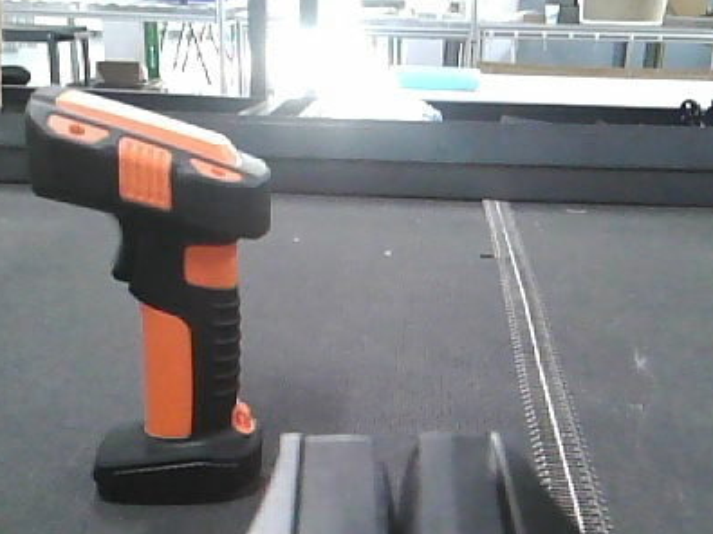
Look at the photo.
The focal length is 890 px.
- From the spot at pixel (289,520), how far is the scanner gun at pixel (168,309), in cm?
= 31.0
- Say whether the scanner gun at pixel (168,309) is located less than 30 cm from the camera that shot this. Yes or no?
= no
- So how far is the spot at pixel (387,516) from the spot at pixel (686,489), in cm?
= 38.1
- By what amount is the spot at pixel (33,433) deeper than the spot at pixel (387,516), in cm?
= 38.4
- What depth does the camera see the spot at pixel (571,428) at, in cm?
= 49.0
